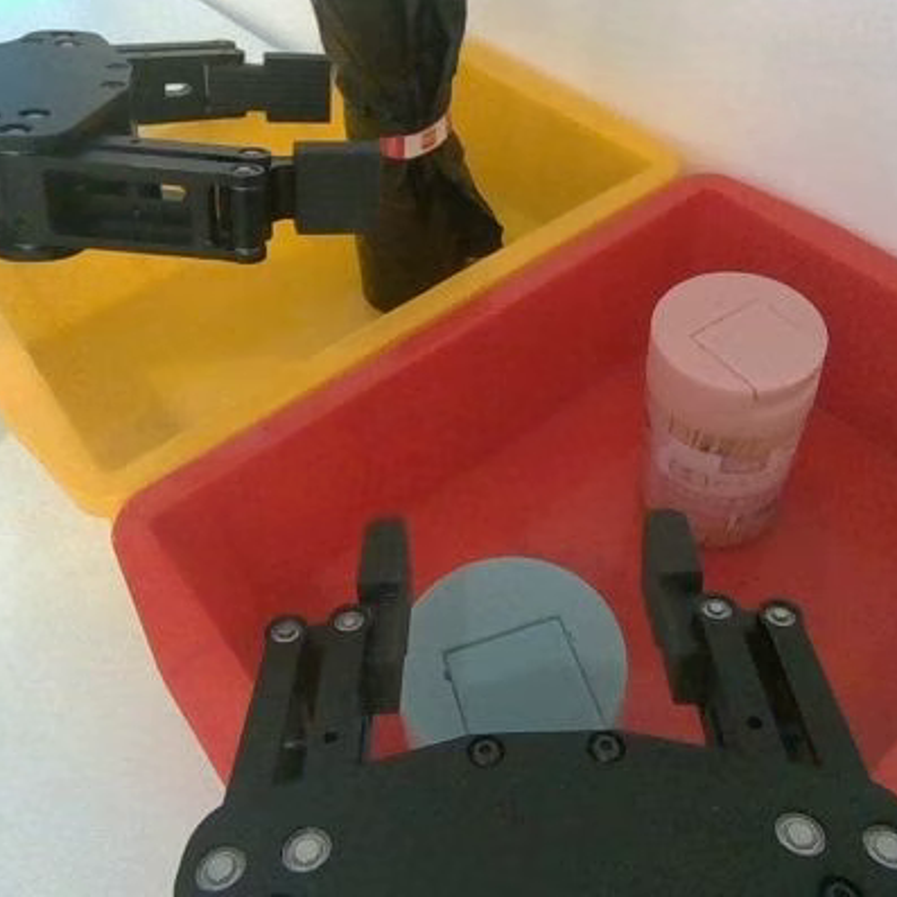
Input: the depth at the pale jar?
Output: 9.5 inches
Input: Tell me the width of the pale jar in the real world.
Output: 1.8 inches
